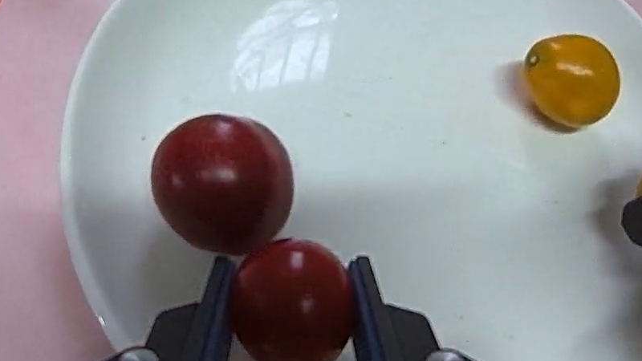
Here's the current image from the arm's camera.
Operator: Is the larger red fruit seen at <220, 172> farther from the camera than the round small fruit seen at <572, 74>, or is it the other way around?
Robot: the round small fruit
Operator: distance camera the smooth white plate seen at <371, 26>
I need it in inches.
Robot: around 8.0 in
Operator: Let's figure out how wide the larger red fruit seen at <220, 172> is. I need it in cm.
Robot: around 3.9 cm
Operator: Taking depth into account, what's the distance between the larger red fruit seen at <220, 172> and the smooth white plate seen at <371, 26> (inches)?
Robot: around 4.3 in
